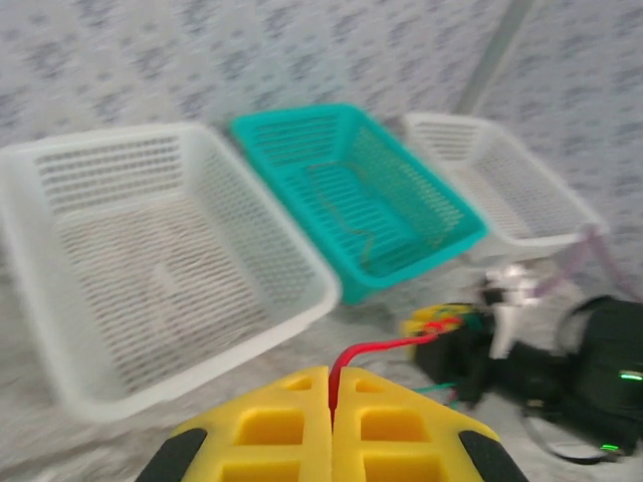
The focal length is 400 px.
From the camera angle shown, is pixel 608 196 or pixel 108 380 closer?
pixel 108 380

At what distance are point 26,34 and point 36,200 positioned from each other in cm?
18.6

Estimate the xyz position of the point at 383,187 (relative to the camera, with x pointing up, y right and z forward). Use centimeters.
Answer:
(9.6, 10.1, 69.9)

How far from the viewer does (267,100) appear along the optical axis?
25.81 inches

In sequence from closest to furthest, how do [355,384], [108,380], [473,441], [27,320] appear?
[473,441]
[355,384]
[108,380]
[27,320]

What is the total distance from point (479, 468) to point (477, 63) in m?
0.928

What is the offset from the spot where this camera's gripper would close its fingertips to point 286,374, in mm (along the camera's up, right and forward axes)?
(-118, -47, 362)

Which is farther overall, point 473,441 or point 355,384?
point 355,384

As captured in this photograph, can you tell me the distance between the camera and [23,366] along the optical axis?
388 mm

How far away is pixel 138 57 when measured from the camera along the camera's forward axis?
0.511 metres

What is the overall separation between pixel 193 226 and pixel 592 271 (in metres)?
0.724

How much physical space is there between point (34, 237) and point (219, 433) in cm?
45.2

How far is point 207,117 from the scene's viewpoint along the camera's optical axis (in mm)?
624

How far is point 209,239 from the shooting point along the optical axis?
21.59 inches

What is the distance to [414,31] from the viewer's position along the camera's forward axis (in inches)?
27.34

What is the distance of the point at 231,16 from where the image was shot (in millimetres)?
529

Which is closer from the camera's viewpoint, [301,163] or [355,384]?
[355,384]

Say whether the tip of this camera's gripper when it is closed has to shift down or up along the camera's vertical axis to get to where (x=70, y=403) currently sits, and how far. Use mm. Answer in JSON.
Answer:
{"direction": "down", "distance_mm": 83}

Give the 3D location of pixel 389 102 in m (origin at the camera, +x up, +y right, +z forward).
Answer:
(0.280, 0.127, 0.794)

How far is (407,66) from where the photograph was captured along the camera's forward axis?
747mm

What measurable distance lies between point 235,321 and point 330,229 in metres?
0.226

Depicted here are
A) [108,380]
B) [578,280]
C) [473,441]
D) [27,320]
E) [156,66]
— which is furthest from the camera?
[578,280]

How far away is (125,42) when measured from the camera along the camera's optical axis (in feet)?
1.611

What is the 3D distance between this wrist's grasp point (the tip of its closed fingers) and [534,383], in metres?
0.297

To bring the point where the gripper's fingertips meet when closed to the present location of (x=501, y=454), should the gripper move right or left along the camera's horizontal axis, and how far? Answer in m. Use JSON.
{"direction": "right", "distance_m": 0.025}

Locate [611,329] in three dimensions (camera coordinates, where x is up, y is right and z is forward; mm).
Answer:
(-61, 196, 268)

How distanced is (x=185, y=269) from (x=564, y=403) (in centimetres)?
42.9
